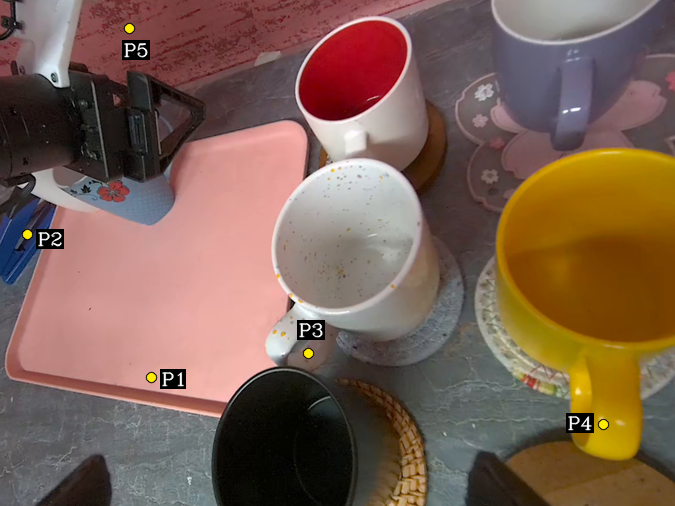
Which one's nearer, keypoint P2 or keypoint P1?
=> keypoint P1
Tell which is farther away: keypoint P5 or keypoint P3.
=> keypoint P5
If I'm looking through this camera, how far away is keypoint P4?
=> 16.7cm
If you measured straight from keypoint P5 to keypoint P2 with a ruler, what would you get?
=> 29.7cm
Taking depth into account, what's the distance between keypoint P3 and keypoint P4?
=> 13.8cm
